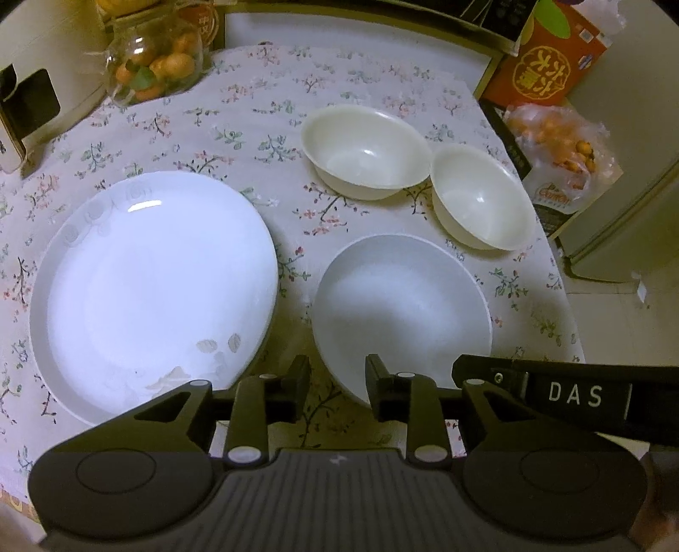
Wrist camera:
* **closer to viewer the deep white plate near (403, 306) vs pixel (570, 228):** deep white plate near (403, 306)
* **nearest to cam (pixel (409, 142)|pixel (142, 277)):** pixel (142, 277)
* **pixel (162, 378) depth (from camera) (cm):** 15.8
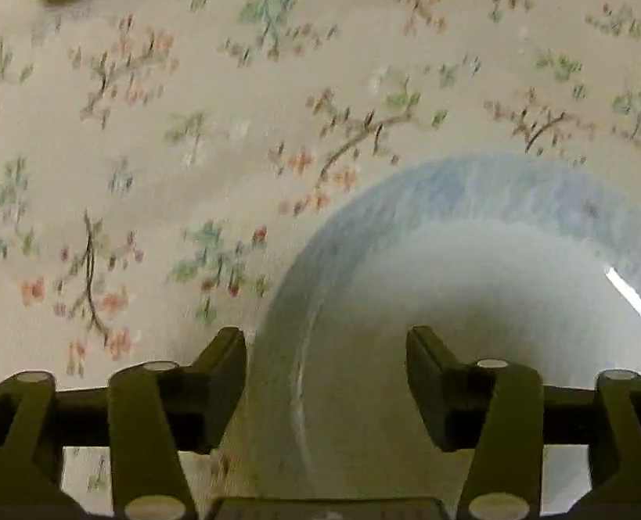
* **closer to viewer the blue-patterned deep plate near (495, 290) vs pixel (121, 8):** blue-patterned deep plate near (495, 290)
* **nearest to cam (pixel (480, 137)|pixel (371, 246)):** pixel (371, 246)
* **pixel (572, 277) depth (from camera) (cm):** 20.6
